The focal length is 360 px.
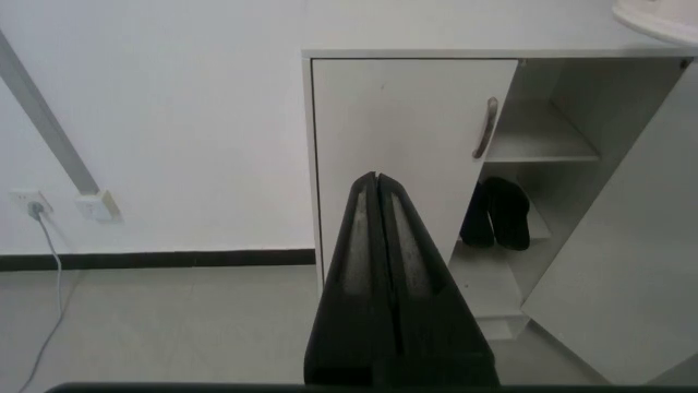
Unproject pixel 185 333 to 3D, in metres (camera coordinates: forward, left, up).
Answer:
(0.880, 0.399, -0.325)

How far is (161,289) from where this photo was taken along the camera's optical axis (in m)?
0.96

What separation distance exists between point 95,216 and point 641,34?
1056 mm

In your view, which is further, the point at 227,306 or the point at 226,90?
the point at 227,306

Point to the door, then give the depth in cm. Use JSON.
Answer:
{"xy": [622, 273], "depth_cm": 58.1}

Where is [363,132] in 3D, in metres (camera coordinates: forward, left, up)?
(0.426, -0.019, 0.082)

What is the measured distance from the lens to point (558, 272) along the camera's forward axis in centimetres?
67.5

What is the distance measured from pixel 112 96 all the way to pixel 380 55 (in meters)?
0.56

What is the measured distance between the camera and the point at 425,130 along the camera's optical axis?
1.424 feet

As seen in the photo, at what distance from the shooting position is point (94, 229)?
2.952ft

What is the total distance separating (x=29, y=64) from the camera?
618 millimetres

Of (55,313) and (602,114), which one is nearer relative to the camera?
(602,114)

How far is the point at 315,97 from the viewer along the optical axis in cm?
38.7

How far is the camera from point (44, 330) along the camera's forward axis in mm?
883

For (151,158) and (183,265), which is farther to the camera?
(183,265)

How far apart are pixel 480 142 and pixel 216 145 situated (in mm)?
528

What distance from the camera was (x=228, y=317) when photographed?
91.0 centimetres

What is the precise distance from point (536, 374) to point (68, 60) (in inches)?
45.61
